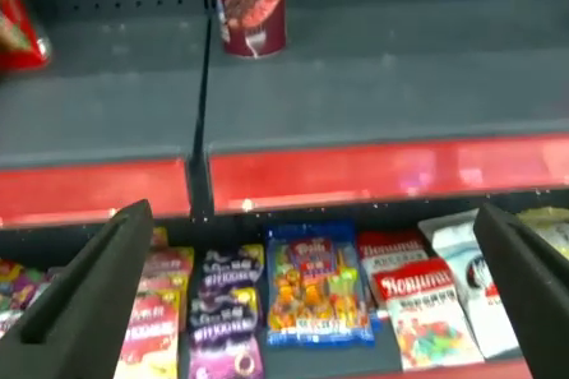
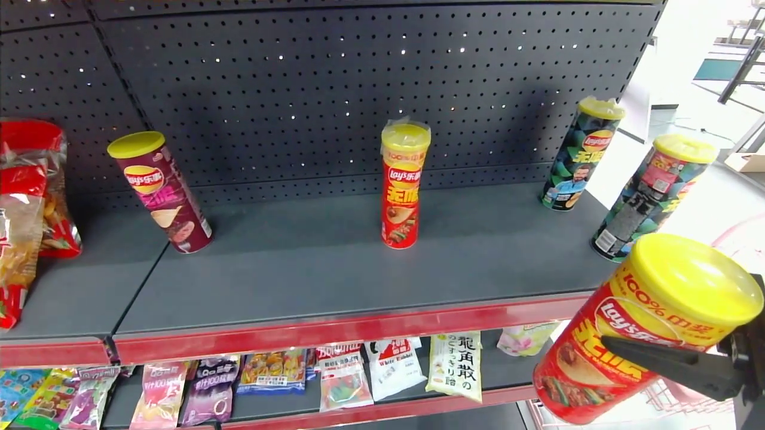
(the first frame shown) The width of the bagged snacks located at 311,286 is 15 centimetres.
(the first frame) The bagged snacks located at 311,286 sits 68 centimetres from the camera.
